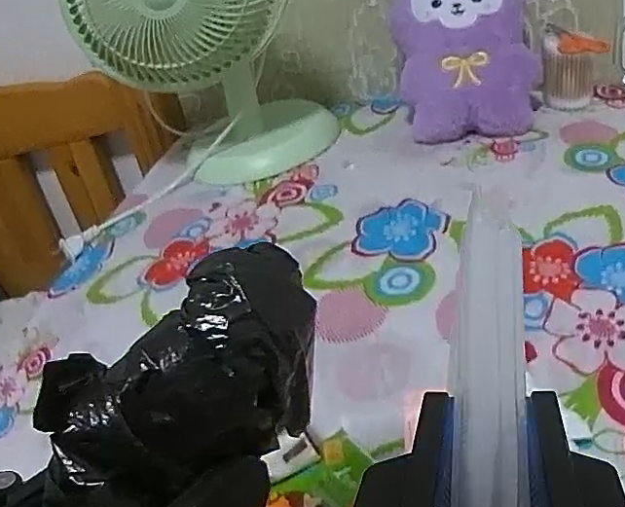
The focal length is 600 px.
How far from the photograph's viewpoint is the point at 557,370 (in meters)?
0.309

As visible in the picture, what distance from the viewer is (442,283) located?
0.395 meters

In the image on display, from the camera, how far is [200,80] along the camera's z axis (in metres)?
0.536

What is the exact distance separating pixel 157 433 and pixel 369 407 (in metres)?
0.222

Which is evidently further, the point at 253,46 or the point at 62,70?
the point at 62,70

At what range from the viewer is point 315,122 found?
63.2cm

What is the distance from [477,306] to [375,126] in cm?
53.5

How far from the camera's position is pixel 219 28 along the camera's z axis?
481mm

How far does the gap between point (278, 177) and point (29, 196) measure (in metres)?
0.530

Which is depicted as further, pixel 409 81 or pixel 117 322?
pixel 409 81

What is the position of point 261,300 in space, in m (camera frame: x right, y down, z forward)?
(-0.011, 0.010, 0.126)

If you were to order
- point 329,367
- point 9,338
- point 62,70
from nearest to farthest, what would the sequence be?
point 329,367, point 9,338, point 62,70

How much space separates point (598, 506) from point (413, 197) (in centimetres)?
43.0

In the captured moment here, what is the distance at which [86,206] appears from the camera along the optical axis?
34.34 inches

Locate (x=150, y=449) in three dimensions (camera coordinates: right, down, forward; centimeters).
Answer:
(-3.6, 4.0, 11.9)

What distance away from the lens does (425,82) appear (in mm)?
552

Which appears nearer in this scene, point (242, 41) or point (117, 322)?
point (117, 322)

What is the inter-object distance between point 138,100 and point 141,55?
0.246 m

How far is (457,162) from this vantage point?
0.530 m

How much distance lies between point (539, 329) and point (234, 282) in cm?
26.3

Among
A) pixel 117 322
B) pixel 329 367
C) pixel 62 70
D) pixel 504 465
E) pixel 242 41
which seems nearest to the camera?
pixel 504 465

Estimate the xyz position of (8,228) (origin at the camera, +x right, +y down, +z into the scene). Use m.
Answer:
(-0.529, -0.042, 0.934)

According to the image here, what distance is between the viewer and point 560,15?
0.595 meters
